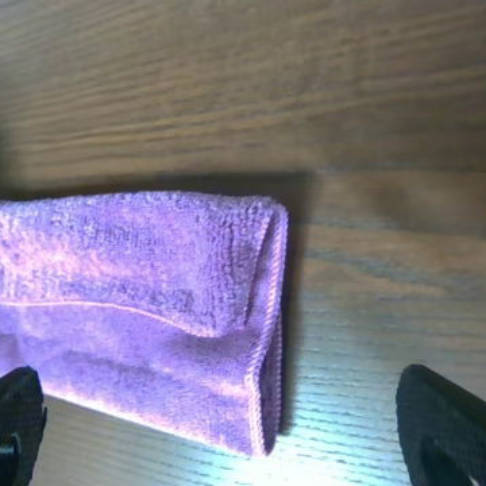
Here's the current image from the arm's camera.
Operator: How far off is the mauve cloth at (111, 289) from the hand's fingertips (centimetres)? Reply in plain English.
Robot: From the fingertips, the distance to the mauve cloth comes to 14.1 cm.
